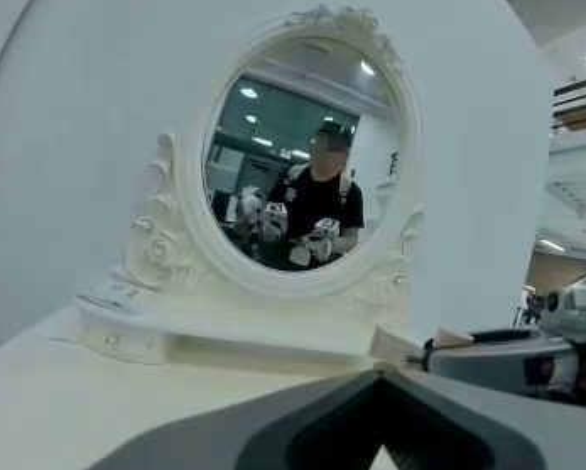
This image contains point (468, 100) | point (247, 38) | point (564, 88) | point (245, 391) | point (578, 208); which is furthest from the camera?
point (578, 208)

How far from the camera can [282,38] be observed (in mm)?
517

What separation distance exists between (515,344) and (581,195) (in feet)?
13.51

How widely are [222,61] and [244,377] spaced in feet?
2.08

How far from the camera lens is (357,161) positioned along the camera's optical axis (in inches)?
23.32

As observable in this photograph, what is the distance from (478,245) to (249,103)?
28.74 inches

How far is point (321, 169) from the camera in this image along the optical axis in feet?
1.94

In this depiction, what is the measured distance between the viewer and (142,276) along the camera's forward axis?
529mm

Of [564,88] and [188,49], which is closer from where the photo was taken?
[188,49]

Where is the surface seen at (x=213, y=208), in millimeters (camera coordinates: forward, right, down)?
(566, -171, -56)

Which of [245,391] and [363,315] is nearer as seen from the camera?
[245,391]

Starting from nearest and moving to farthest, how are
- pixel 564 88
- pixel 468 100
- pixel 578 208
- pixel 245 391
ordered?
pixel 245 391
pixel 468 100
pixel 564 88
pixel 578 208

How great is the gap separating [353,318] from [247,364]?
260 millimetres

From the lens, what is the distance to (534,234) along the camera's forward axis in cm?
67.5

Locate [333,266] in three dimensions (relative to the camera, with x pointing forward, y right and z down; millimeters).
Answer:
(586, 92, 73)

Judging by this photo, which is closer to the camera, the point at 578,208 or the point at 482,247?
the point at 482,247

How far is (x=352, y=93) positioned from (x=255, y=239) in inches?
16.35

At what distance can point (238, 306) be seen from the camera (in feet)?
1.82

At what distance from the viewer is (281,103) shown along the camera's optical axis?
0.56 m

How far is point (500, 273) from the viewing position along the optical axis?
0.65 metres

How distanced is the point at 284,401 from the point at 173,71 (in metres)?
0.65

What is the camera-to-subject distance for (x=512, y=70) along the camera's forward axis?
0.60m

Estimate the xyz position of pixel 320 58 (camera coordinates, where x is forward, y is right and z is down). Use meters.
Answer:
(0.555, 0.042, -0.426)
